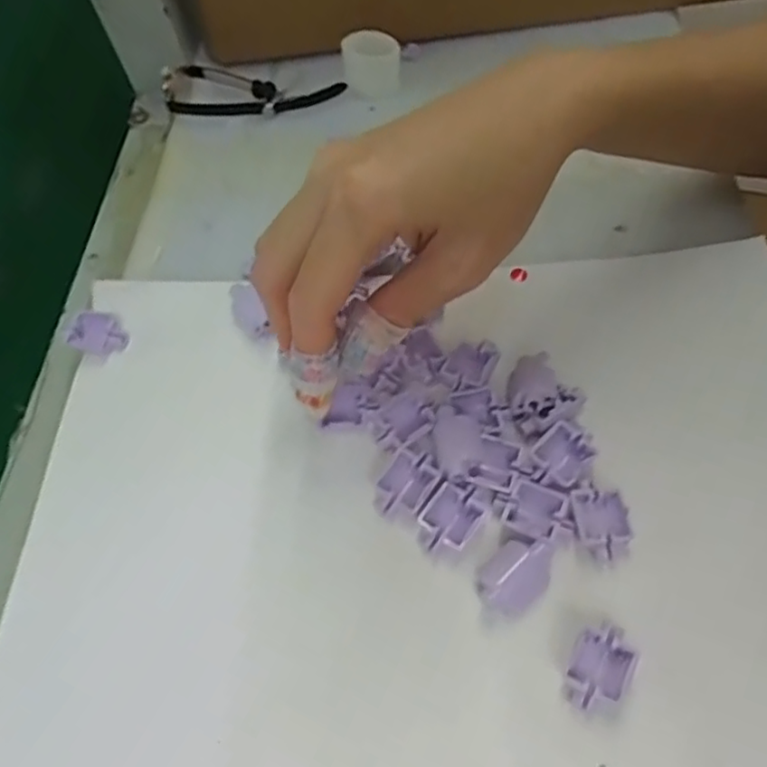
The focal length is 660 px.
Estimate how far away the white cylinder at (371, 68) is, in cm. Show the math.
Edges: (370, 30), (370, 98)
Actual size ~ 4.0 cm
Apparent size = 98 - 30 = 68 px
Distance from the camera = focal length * actual size / apparent size = 660 * 4.0 / 68 = 38.8 cm
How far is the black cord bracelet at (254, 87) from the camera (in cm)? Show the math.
Edges: (161, 80), (345, 90)
Actual size ~ 10.8 cm
Apparent size = sqrt((345 - 161)**2 + (90 - 80)**2) = 184 px
Distance from the camera = focal length * actual size / apparent size = 660 * 10.8 / 184 = 38.7 cm
